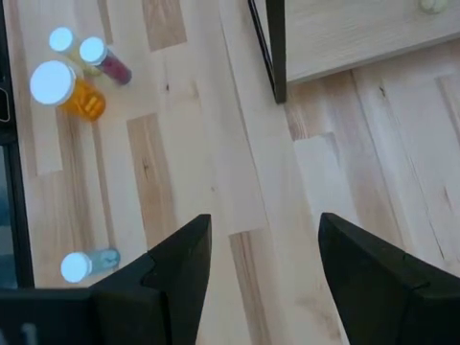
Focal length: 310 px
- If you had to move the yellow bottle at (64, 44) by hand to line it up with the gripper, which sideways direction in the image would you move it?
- Right
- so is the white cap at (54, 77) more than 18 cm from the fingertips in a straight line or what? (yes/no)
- Yes
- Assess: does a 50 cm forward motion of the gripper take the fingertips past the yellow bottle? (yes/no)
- Yes
